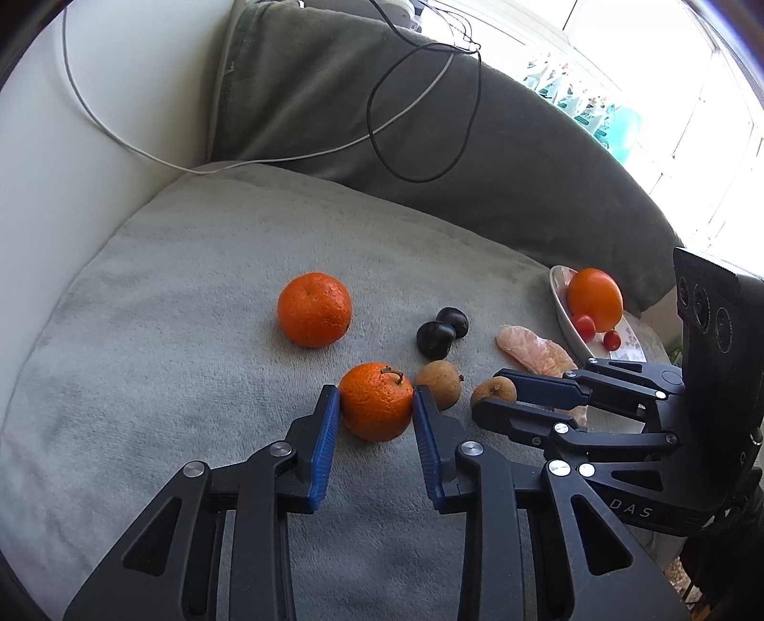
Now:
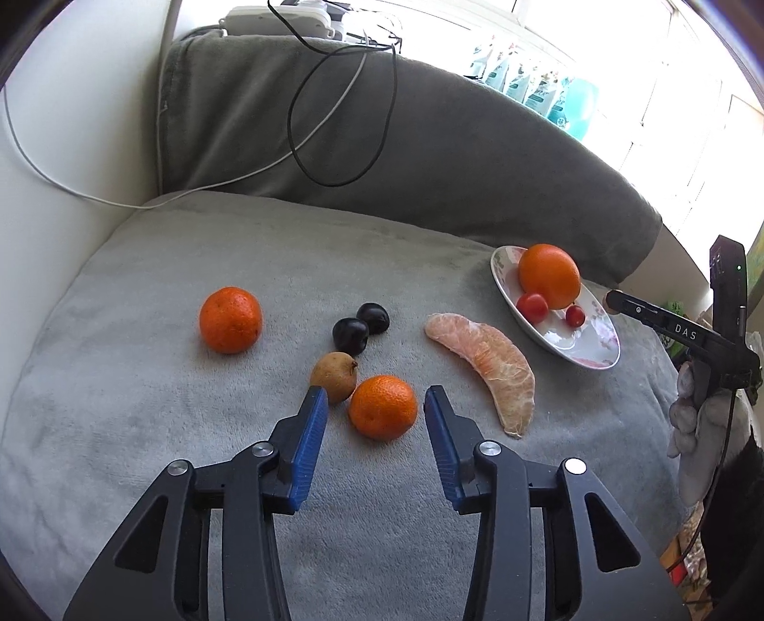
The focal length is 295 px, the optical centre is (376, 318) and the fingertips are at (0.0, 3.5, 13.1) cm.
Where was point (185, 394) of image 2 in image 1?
[260, 391]
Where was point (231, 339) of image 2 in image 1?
[321, 332]
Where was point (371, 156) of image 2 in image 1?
[452, 158]
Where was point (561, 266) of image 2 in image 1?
[610, 292]
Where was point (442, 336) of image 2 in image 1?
[514, 348]
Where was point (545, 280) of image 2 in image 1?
[594, 304]
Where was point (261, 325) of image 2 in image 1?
[350, 319]
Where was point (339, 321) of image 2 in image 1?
[427, 323]
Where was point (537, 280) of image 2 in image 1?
[587, 303]
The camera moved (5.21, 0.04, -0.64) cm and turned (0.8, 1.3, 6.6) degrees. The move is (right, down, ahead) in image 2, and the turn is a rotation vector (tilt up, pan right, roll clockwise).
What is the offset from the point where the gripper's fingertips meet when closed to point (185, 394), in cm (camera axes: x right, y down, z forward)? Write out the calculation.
Same point in image 1: (260, 391)
Lens distortion: too large to triangulate
Depth ≈ 13.5 cm
Right of the camera ≈ -10.6 cm
Down from the camera ≈ 4.3 cm
From the fingertips = (right, down, depth) - fingertips = (-10.6, 4.3, 13.5) - (0.0, 3.5, 13.1) = (-10.6, 0.8, 0.4) cm
Between the fingers? no
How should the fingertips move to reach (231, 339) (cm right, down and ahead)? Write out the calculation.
Same point in image 1: (321, 332)
Lens distortion: too large to triangulate
Depth ≈ 15.2 cm
Right of the camera ≈ -8.2 cm
Down from the camera ≈ 1.2 cm
From the fingertips = (right, down, depth) - fingertips = (-8.2, 1.2, 15.2) - (0.0, 3.5, 13.1) = (-8.2, -2.3, 2.1) cm
Between the fingers? no
